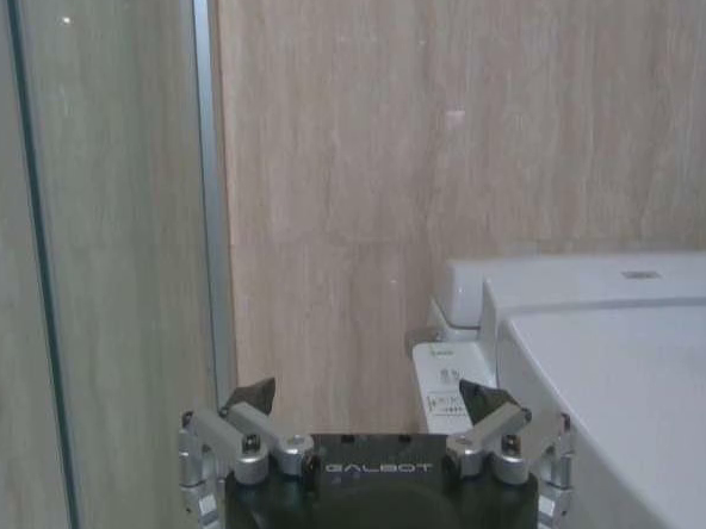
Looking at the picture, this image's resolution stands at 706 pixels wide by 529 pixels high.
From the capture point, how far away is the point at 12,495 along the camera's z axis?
2.456 feet

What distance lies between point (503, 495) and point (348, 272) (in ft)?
2.036

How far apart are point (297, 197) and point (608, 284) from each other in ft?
1.629

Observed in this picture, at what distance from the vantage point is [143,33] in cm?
69.1

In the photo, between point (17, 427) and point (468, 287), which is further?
point (17, 427)

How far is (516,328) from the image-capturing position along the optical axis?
0.417 m

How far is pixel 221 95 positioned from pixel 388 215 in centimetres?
34.2

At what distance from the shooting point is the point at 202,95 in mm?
668

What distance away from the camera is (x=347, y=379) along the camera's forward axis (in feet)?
2.444

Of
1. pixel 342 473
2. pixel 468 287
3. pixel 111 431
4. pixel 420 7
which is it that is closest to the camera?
pixel 342 473

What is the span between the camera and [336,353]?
74.2 centimetres

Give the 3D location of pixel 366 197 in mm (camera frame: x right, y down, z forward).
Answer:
(26, -93, 722)

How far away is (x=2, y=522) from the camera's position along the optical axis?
752mm

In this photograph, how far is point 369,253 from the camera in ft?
2.402

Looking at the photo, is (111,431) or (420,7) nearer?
(420,7)

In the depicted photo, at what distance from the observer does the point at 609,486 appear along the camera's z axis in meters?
0.282

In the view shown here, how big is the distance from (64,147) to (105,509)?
531 mm

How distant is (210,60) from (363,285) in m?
0.398

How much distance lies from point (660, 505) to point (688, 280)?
311mm

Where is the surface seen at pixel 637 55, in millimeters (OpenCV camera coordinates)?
(514, -284, 698)

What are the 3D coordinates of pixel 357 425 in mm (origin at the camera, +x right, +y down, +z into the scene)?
(8, 235, 750)

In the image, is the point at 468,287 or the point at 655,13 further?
the point at 655,13

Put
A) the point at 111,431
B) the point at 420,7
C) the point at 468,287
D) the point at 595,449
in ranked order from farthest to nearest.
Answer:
the point at 111,431 → the point at 420,7 → the point at 468,287 → the point at 595,449
